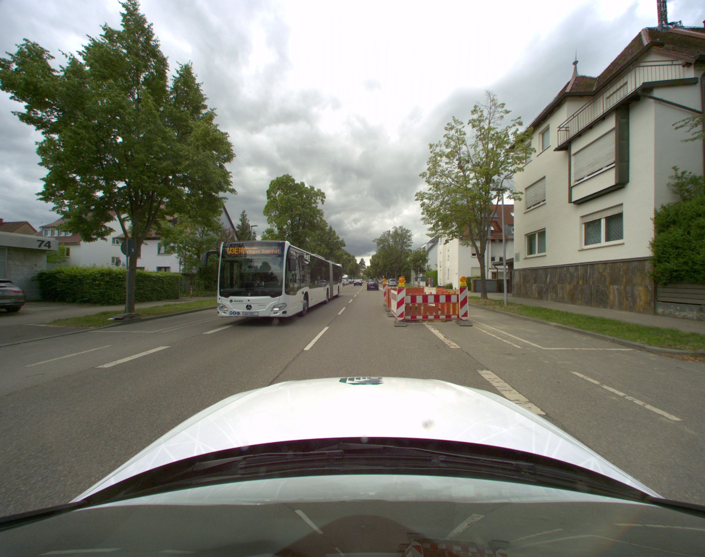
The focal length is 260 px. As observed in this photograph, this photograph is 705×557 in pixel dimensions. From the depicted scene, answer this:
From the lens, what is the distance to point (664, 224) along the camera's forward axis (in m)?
9.04

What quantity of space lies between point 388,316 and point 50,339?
34.0 ft

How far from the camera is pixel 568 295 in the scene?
13.6 metres

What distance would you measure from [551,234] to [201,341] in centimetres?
1774

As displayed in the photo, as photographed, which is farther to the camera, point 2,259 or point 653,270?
point 2,259

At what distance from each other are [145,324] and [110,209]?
5.54 m

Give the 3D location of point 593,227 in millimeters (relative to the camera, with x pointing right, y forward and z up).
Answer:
(11300, 12614, 2342)

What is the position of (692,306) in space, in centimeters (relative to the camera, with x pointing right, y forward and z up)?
(1052, 827, -91)

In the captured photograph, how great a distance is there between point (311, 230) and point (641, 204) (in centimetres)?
2973

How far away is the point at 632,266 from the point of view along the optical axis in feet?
33.3

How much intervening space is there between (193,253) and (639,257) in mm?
28538

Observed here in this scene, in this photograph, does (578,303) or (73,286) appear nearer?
(578,303)

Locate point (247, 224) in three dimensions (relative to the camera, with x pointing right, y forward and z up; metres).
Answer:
(-18.94, 45.23, 8.81)

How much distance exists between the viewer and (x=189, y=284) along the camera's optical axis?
2380 centimetres

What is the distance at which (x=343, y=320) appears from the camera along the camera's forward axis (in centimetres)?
1044

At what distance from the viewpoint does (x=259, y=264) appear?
9.87m

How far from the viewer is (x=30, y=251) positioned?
46.7ft

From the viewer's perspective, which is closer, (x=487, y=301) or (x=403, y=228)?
(x=487, y=301)

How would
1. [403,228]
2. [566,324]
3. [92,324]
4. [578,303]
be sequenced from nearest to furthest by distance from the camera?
[566,324], [92,324], [578,303], [403,228]

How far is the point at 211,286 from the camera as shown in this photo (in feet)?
74.1

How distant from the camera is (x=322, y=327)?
28.7 feet

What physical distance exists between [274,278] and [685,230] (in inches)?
583

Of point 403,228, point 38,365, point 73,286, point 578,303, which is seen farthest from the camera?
point 403,228
